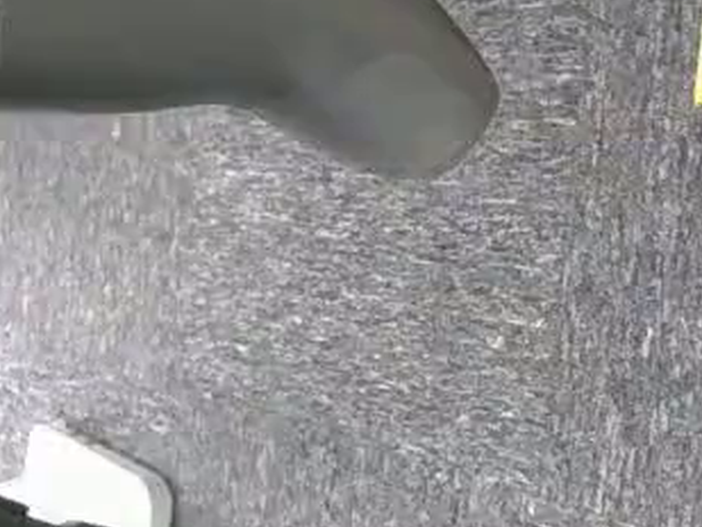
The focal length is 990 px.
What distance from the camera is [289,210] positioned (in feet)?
2.950

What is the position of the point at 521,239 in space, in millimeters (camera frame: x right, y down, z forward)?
(128, -17, 725)

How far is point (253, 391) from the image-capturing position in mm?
931

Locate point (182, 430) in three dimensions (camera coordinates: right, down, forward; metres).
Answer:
(-0.164, 0.168, 1.006)

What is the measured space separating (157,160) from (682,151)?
0.566 metres

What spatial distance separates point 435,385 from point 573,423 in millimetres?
131

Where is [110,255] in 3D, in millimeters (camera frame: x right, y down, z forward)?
(-247, -5, 1090)

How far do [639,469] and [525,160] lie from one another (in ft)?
0.786

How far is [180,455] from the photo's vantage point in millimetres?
1007

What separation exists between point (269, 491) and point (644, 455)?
1.288 ft

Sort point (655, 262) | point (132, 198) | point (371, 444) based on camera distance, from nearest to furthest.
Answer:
1. point (655, 262)
2. point (371, 444)
3. point (132, 198)

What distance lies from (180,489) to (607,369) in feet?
1.674

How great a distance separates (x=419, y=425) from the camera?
0.793m

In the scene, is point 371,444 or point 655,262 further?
point 371,444

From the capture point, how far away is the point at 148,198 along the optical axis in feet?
3.423

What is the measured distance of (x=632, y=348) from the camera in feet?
2.160

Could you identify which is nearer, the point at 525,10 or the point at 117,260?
the point at 525,10

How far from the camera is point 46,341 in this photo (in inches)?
46.25

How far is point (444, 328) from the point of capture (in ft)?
2.541

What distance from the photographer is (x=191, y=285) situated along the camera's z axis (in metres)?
0.994

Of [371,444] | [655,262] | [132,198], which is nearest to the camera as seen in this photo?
[655,262]

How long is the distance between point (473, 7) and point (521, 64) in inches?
2.56
